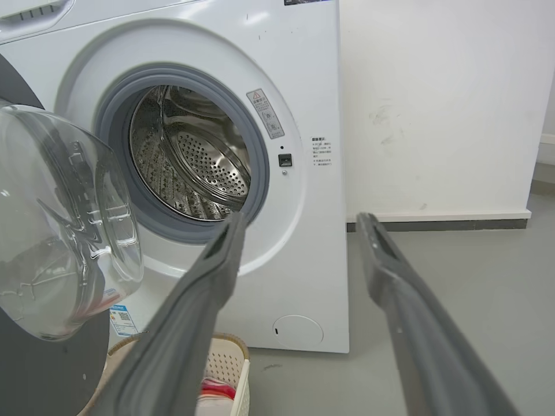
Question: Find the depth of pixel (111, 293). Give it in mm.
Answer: 346mm

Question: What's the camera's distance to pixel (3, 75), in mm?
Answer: 335mm

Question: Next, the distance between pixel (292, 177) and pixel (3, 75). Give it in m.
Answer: 0.394m

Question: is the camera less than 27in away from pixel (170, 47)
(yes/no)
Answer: Yes

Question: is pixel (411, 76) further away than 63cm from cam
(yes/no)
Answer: Yes

